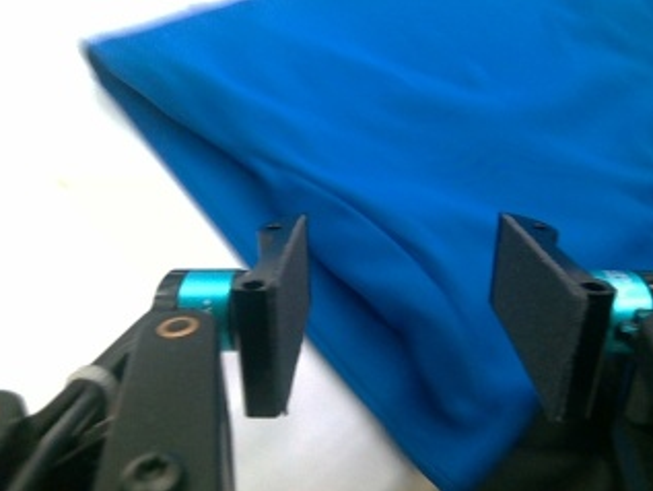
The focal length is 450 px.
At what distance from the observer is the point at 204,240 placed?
0.161m

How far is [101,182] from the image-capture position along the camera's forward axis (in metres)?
0.171

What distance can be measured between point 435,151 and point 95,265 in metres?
0.135

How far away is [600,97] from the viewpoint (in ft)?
0.679

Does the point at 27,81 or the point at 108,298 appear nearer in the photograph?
the point at 108,298

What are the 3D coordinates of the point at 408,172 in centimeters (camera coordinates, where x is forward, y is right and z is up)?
(18.0, 3.4, 3.0)

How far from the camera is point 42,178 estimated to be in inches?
6.72

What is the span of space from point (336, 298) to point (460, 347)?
4.6 cm

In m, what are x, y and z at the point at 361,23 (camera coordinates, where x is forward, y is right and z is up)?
(0.213, 0.017, 0.106)

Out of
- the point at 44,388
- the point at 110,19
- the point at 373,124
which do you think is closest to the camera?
the point at 44,388

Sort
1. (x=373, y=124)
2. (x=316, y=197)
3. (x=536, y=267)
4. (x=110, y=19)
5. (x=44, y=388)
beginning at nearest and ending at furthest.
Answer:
(x=536, y=267) → (x=44, y=388) → (x=316, y=197) → (x=373, y=124) → (x=110, y=19)

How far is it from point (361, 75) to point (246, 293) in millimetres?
149

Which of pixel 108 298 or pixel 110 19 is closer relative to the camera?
pixel 108 298

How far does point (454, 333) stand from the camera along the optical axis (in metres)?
0.147

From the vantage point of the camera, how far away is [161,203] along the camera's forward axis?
16.8cm

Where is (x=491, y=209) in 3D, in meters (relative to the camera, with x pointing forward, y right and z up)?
(0.178, 0.068, 0.015)

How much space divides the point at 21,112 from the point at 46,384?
0.110m

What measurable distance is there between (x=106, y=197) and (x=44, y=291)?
0.127ft

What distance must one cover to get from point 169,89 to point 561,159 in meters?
0.168

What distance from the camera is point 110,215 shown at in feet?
0.543

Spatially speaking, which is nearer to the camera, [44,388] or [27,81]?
[44,388]

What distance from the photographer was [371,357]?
14.6cm

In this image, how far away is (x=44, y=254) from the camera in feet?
0.516
